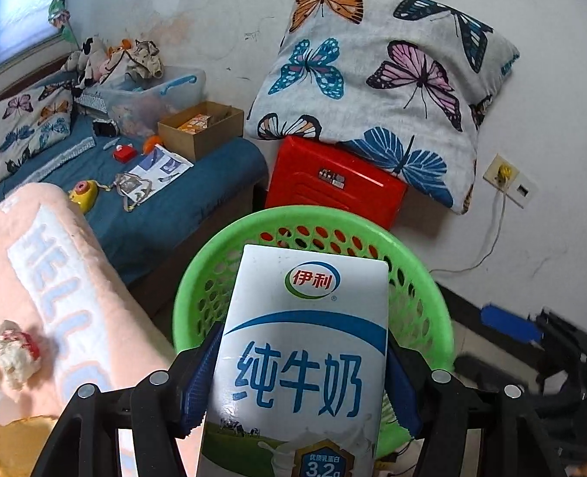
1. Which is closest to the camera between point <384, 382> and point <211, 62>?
point <384, 382>
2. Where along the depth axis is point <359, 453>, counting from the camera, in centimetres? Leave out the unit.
6.6
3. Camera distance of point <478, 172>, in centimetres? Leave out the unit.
61.2
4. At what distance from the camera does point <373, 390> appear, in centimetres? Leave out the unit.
8.0
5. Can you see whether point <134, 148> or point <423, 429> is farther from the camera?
point <134, 148>
